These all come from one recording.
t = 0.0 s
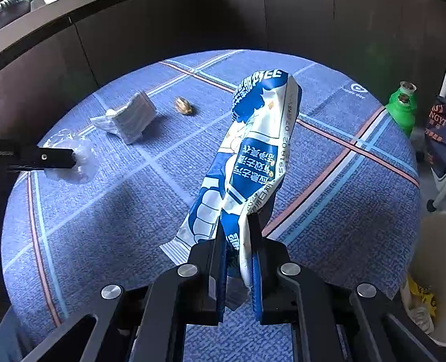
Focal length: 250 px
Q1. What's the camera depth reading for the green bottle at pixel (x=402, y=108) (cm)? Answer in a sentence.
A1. I'd say 63.2 cm.

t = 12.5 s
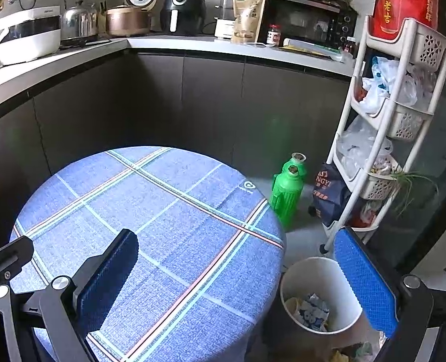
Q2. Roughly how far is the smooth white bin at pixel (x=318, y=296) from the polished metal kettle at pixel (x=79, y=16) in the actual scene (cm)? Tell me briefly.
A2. Around 155.5 cm, point to point.

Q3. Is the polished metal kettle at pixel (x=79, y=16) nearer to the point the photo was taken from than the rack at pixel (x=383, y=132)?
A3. no

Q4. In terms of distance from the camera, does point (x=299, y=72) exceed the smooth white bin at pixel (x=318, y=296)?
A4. yes

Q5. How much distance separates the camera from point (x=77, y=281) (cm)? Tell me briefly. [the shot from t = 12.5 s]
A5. Close to 7.3 cm.

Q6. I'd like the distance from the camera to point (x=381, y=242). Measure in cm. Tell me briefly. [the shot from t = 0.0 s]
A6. Depth: 16.1 cm.

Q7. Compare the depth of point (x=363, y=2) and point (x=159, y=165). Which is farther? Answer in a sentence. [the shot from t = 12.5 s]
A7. Point (x=363, y=2) sits farther back.

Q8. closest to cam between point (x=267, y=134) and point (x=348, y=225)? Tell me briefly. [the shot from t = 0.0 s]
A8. Closer: point (x=267, y=134)

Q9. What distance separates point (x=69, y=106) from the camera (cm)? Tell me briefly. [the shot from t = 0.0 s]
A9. 56.8 cm.

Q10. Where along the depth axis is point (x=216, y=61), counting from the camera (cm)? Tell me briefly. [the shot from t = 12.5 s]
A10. Close to 110.8 cm.

